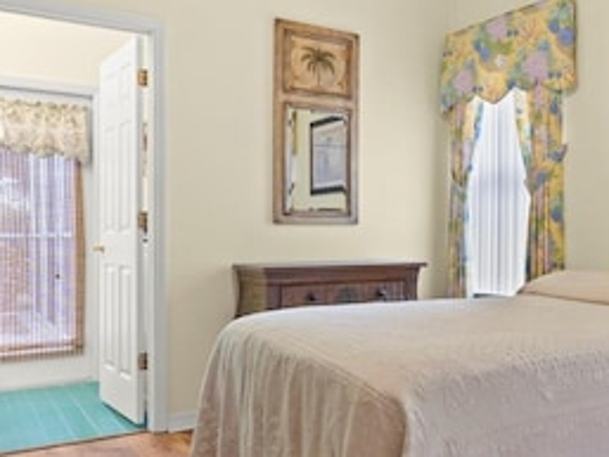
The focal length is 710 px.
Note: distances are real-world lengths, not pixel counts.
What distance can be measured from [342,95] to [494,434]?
117 inches

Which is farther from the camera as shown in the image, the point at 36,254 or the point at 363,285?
the point at 36,254

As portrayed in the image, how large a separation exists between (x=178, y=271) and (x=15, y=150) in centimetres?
183

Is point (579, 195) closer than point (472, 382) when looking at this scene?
No

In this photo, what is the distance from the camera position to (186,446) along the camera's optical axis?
3579 mm

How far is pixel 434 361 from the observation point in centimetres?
166

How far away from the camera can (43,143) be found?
5173 mm

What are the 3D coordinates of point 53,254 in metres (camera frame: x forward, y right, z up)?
(5.35, -1.60, -0.18)

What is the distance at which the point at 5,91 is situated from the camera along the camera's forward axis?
16.7 feet

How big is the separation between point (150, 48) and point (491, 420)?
2.90m

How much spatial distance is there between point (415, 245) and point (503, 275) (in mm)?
634

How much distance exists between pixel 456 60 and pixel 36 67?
2721mm

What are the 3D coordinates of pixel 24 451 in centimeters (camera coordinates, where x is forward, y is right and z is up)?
(364, -120, -101)

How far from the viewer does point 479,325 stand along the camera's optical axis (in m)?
2.22

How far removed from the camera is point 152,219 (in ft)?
12.8

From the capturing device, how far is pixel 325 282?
3.77 metres

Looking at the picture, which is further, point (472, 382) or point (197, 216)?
point (197, 216)

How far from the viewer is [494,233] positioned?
417 cm

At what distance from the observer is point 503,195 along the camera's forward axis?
411 centimetres

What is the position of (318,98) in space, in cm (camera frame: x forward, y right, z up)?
(421, 11, 75)

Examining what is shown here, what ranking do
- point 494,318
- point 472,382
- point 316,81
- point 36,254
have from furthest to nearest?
1. point 36,254
2. point 316,81
3. point 494,318
4. point 472,382

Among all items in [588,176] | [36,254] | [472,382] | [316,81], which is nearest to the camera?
[472,382]

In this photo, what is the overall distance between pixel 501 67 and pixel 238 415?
2.55 meters
